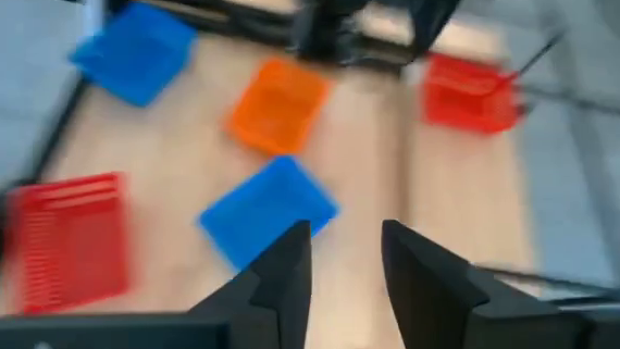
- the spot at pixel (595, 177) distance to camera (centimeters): 172.7
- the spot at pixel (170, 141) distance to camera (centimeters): 54.2
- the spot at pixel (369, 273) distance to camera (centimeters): 51.0
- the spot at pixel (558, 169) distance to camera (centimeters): 171.2
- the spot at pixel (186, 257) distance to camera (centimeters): 48.0
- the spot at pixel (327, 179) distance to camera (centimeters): 55.9
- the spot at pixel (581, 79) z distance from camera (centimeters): 199.0
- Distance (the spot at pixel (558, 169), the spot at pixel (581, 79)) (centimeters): 67.5
